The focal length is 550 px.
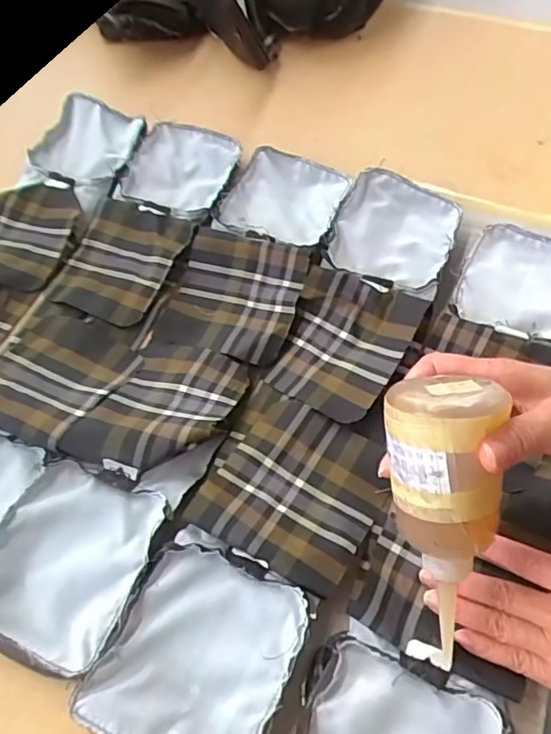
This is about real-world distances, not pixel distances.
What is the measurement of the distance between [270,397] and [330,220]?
194 mm

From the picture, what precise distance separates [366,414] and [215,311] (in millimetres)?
174

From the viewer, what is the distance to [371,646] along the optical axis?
0.358 meters

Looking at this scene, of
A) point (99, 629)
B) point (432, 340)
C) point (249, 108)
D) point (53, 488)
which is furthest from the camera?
point (249, 108)

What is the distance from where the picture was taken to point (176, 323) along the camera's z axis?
508 mm

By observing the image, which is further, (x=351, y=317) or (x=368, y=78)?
(x=368, y=78)

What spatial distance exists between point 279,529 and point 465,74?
0.655 m

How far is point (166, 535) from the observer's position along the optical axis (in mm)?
395

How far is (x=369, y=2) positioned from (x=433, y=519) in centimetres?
70.7

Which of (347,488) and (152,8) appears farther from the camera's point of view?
(152,8)

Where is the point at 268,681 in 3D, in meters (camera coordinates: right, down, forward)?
(-0.004, 0.200, 0.351)

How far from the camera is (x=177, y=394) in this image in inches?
17.79

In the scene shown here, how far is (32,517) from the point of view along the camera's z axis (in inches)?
15.99

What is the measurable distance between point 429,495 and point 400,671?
13.6 cm

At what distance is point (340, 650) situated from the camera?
35.6 centimetres

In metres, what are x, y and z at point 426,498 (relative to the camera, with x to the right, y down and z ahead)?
(0.081, 0.070, 0.296)

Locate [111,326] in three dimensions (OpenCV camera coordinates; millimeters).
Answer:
(-151, -37, 508)

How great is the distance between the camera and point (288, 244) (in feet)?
1.740

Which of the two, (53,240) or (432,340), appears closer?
(432,340)

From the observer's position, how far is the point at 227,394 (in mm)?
450

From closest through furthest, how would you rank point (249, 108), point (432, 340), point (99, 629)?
point (99, 629), point (432, 340), point (249, 108)

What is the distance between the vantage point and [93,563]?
0.392 metres

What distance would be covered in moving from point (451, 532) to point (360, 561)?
116 millimetres
